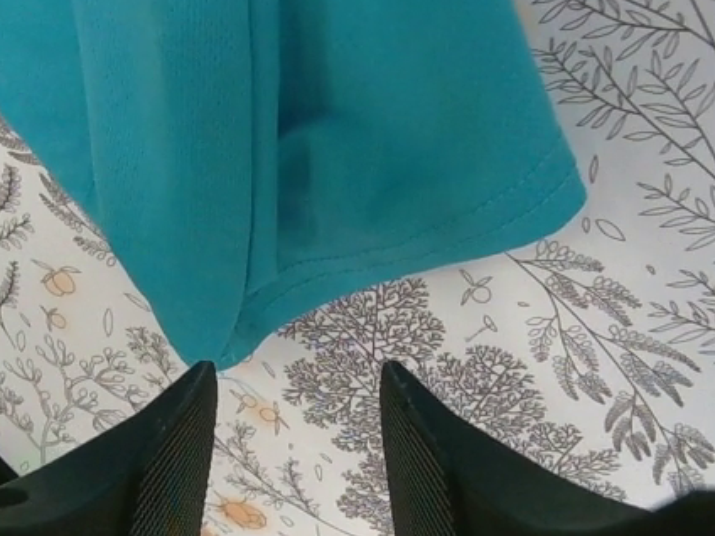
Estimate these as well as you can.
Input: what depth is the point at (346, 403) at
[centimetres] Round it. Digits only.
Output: 24
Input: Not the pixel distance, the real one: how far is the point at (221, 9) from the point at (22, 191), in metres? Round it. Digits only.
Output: 0.11
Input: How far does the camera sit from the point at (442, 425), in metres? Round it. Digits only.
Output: 0.10
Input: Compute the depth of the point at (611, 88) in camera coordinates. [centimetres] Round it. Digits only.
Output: 16
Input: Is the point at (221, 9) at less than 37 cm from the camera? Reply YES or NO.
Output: YES.
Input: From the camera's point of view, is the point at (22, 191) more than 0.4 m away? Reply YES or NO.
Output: NO.
